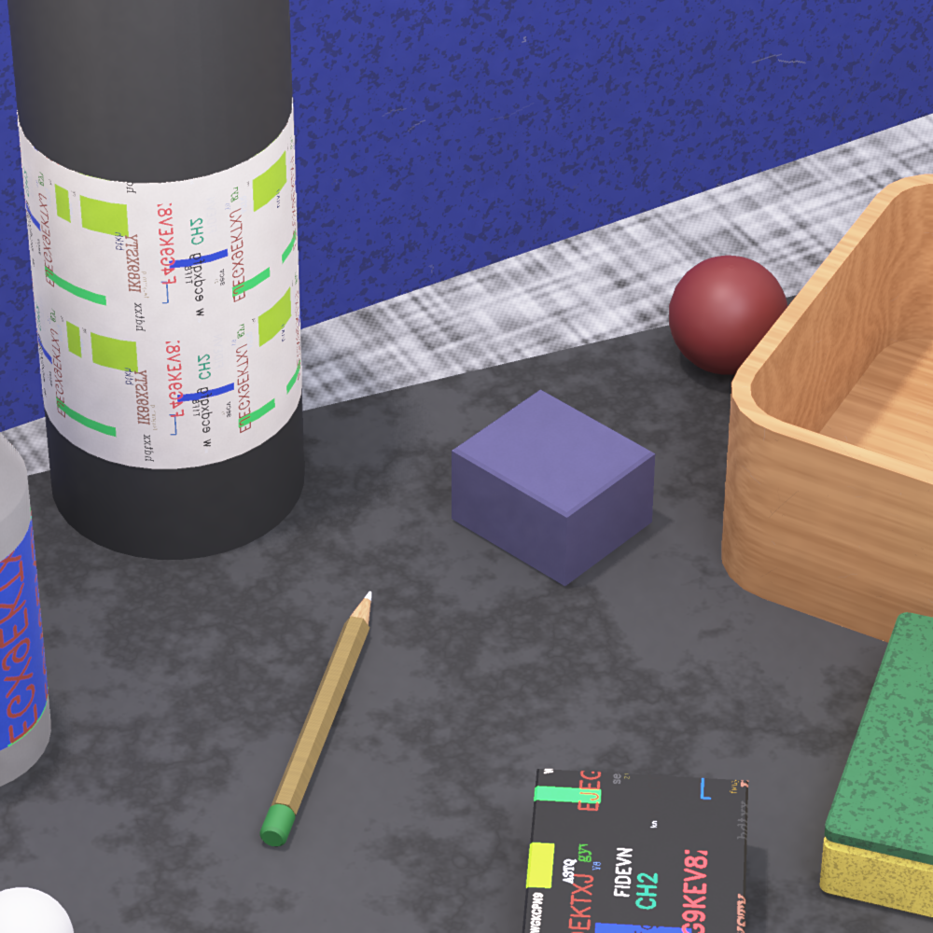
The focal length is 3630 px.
The ball @ x=724, y=312 is how far from the camera?
a) 128 cm
b) 72 cm
c) 41 cm

a) 128 cm

Please tell me the depth of point x=11, y=737 as seen from the camera.
a) 430 cm
b) 113 cm
c) 221 cm
d) 838 cm

b) 113 cm

what depth is the pencil @ x=316, y=727 at
a) 115 cm
b) 195 cm

a) 115 cm

